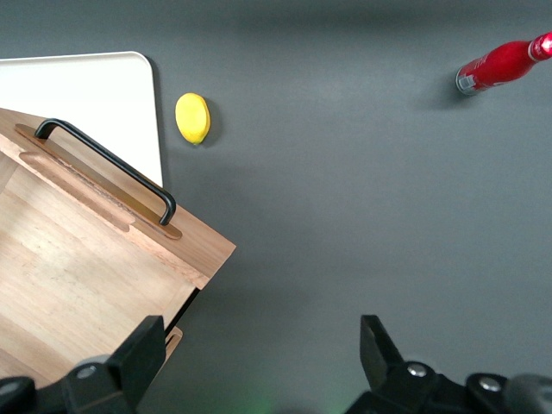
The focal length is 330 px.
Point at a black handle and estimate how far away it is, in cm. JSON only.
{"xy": [48, 125], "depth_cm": 32.6}
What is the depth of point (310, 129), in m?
0.595
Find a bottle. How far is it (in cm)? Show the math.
Location: (512, 59)
Endpoints: (499, 46), (512, 80)
Size in pixels = √((512 − 499)² + (80 − 46)²) = 36 px
Real size ≈ 4.9 cm
Depth = focal length × real size / size in pixels = 330 × 4.9 / 36 = 44.9 cm
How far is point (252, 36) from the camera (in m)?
0.575
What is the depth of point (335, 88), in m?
0.582
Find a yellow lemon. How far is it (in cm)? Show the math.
Location: (191, 111)
Endpoints: (186, 93), (199, 143)
Size in pixels = √((199 − 186)² + (143 − 93)²) = 52 px
Real size ≈ 8.6 cm
Depth = focal length × real size / size in pixels = 330 × 8.6 / 52 = 54.6 cm
